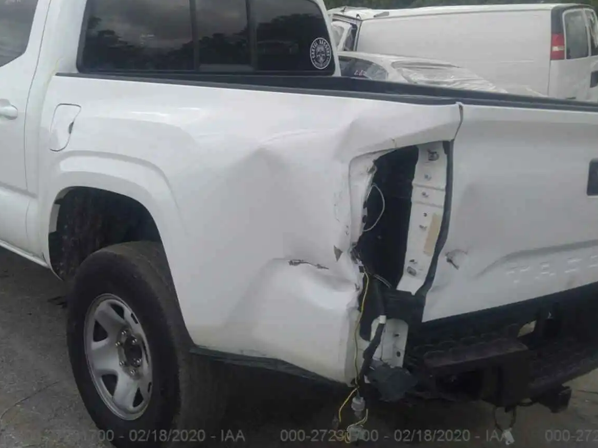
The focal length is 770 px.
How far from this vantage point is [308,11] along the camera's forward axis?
4.53 m

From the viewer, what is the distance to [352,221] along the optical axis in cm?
218

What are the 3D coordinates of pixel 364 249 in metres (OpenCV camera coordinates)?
(0.19, 0.08, 2.29)

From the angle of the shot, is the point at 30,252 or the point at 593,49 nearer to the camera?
the point at 30,252

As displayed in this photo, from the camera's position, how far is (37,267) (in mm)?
5543

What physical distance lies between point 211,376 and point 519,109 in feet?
4.62

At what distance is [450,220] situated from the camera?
224cm

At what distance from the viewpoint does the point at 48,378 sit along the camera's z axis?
3.84 meters

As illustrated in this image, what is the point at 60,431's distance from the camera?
3.34m

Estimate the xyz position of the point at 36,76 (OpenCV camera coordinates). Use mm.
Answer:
(-1181, -663, 3440)

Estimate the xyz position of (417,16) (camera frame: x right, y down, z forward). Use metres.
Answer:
(1.78, -3.13, 11.81)

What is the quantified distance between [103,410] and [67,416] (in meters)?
0.42

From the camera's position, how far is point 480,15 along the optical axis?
450 inches

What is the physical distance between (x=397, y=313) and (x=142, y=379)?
3.99 feet

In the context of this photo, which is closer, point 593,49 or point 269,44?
point 269,44

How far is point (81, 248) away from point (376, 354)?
5.48 feet

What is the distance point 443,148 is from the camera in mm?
2183

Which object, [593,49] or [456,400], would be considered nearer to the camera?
[456,400]

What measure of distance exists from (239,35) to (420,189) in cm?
215

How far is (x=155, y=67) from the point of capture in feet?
12.1

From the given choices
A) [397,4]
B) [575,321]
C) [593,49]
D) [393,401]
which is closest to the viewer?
[393,401]

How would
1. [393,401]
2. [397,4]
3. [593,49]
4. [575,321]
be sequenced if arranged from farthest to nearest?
[397,4] → [593,49] → [575,321] → [393,401]

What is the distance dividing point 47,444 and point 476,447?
1872mm
